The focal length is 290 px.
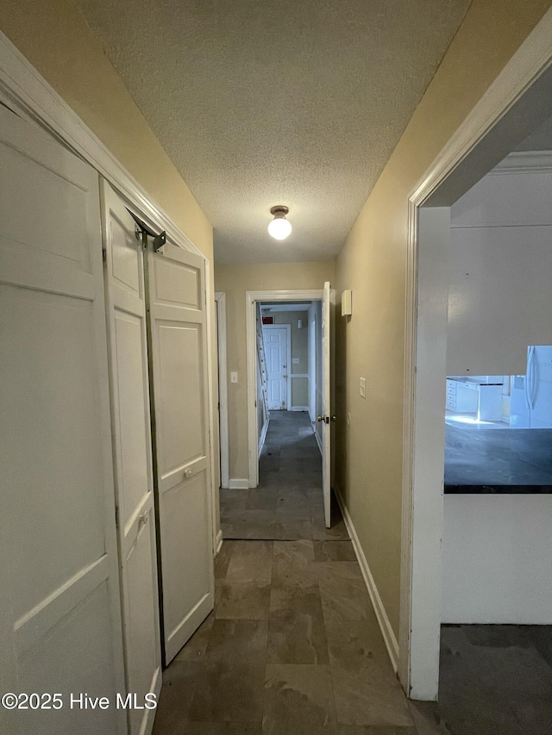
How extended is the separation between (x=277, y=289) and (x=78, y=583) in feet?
8.98

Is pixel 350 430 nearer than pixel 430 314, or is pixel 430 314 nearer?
pixel 430 314

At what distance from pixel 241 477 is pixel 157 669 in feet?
6.38

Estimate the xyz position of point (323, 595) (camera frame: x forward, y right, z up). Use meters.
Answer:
(1.76, 0.28, -1.38)

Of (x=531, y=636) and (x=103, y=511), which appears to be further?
(x=531, y=636)

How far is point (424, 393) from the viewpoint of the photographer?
1.13 m

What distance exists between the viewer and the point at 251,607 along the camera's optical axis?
5.52 ft

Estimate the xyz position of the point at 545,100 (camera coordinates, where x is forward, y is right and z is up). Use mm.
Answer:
(635, 588, 584)

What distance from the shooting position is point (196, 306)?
1.54 metres

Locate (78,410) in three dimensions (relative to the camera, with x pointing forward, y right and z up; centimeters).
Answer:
(75, -51, -11)

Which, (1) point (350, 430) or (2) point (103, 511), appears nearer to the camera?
(2) point (103, 511)

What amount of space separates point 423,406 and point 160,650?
1.61m

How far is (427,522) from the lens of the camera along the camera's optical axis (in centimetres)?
116

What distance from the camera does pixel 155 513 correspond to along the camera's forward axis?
4.20ft

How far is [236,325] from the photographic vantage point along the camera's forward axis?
10.1 ft

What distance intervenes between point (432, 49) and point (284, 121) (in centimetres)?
52

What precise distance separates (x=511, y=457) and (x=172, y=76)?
7.57 feet

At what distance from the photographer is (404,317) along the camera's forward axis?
48.7 inches

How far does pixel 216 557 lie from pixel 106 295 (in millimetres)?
2030

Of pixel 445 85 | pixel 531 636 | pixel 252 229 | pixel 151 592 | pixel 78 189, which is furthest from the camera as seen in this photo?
pixel 252 229

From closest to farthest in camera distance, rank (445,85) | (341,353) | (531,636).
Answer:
(445,85) < (531,636) < (341,353)

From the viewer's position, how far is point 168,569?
134 cm

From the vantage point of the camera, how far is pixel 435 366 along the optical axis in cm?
112
